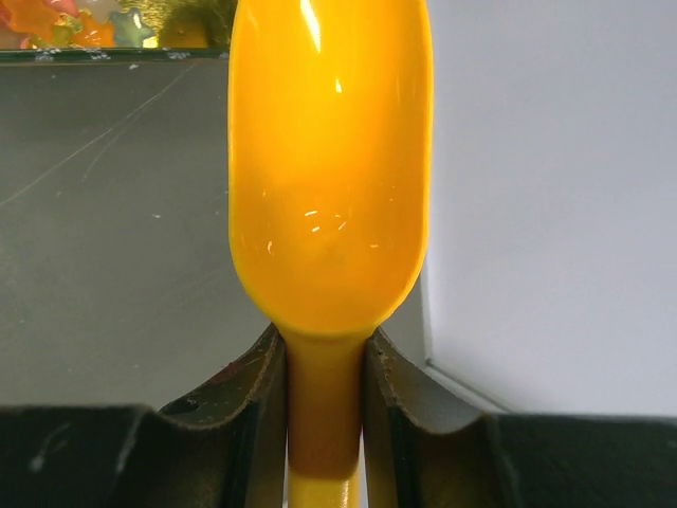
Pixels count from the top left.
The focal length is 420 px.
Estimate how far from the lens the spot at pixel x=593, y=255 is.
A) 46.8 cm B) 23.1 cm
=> A
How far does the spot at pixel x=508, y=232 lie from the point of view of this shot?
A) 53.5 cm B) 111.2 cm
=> A
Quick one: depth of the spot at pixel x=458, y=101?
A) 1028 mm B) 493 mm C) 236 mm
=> B
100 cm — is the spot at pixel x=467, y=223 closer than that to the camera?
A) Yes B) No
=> A
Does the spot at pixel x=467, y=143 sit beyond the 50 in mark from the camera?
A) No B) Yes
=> A
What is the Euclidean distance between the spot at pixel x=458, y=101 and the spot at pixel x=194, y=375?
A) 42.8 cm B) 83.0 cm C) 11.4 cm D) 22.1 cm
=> A
